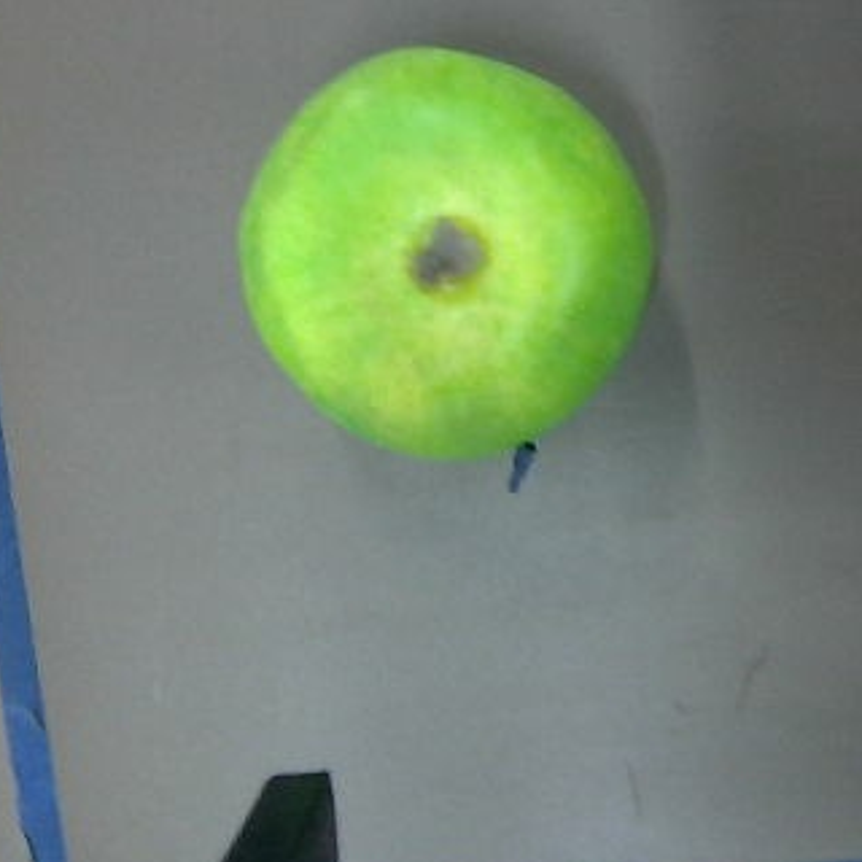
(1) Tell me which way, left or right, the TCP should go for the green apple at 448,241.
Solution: From what I can see, left.
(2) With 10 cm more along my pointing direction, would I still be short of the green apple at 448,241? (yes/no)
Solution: no
